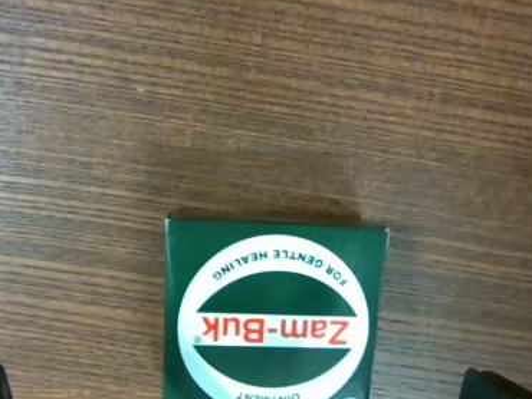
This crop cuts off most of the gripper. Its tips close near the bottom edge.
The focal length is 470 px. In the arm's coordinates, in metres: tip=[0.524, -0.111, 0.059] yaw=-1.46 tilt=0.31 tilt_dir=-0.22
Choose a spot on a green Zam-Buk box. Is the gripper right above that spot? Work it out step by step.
Green Zam-Buk box: pixel (275, 319)
Where the gripper would land: (233, 321)
Offset right in the image ≈ 0.012 m
Offset up in the image ≈ 0.000 m
Image right, in the arm's axes = (cos(yaw), sin(yaw)) = (cos(-1.46), sin(-1.46)) = (0.111, -0.994)
Image up, in the arm's axes = (-sin(yaw), cos(yaw)) = (0.994, 0.111)
Move = offset right * image right + offset up * image up = 0.012 * (0.111, -0.994) + 0.000 * (0.994, 0.111) = (0.001, -0.012) m
New position = tip + move = (0.524, -0.111) + (0.001, -0.012) = (0.525, -0.123) m
Distance to move = sqrt(0.001^2 + (-0.012)^2) = 0.012 m
Lined up (within 0.02 m)? 0.012 < 0.02, so yes
